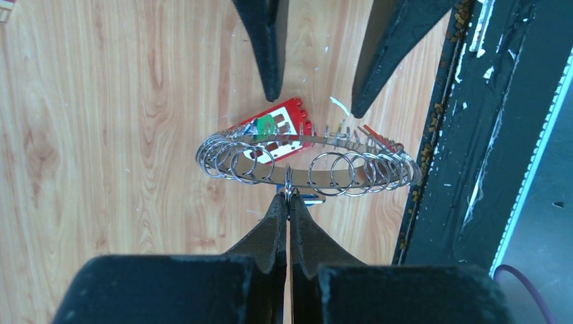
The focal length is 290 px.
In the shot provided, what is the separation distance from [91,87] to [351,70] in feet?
1.188

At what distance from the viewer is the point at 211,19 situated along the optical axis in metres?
0.368

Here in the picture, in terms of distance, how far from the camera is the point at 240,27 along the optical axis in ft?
1.203

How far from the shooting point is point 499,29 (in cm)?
33.6

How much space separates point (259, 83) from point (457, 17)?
25.3cm

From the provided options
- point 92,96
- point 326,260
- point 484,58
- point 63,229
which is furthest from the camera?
point 63,229

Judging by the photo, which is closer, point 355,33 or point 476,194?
point 355,33

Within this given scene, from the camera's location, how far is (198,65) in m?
0.385

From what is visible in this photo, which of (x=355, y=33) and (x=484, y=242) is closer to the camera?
(x=355, y=33)

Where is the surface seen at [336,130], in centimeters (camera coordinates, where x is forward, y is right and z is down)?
(38.9, 5.9, -4.6)

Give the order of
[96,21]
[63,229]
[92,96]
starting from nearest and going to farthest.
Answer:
[96,21], [92,96], [63,229]

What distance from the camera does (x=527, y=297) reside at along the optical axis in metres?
0.417

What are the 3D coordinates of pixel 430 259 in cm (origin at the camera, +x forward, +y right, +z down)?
(41.9, 20.1, 13.7)

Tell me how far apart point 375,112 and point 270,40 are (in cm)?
30.3

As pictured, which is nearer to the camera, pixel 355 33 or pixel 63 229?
pixel 355 33

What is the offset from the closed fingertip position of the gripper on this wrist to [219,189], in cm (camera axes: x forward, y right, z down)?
(28.1, -10.5, 1.9)

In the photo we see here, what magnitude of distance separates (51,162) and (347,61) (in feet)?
1.542

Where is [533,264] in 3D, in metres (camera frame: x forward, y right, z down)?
(0.403, 0.338, 0.140)

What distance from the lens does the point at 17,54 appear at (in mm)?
409

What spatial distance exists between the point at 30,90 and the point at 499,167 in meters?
0.661

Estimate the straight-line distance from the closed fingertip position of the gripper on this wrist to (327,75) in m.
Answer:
0.262

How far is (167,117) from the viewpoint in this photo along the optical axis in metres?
0.409

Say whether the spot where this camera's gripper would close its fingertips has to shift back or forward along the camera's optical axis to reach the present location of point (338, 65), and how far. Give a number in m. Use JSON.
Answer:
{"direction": "forward", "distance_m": 0.217}

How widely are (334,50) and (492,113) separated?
0.695 feet

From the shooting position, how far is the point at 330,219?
424mm

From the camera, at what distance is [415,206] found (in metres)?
0.408

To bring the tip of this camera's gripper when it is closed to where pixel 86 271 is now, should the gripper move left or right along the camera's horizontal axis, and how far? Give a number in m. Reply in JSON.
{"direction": "left", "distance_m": 0.023}
